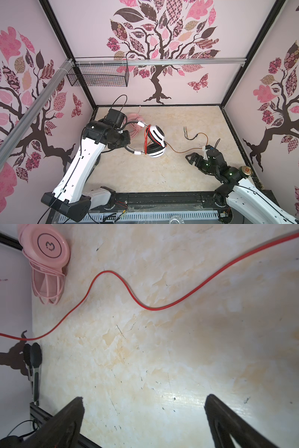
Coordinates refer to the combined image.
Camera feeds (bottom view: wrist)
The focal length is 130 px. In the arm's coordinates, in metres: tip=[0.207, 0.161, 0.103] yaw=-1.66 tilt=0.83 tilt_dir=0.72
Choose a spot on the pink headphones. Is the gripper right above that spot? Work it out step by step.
Pink headphones: pixel (47, 247)
Where the gripper would land: (186, 374)
Gap right in the image ≈ -0.323 m
Gap up in the image ≈ 0.265 m
Image right, in the arm's axes = (cos(yaw), sin(yaw)) = (cos(-1.66), sin(-1.66)) = (-0.089, -0.996)
Image up, in the arm's axes = (-sin(yaw), cos(yaw)) = (0.996, -0.089)
Move = gap right × image right + gap up × image up = -0.323 × (-0.089, -0.996) + 0.265 × (0.996, -0.089) = (0.293, 0.298) m
Target = tip + move = (0.207, 0.161) + (0.293, 0.298) = (0.500, 0.459) m
Distance to move = √(0.293² + 0.298²) = 0.418 m
Lined up (within 0.02 m)? 0.418 ≥ 0.02, so no
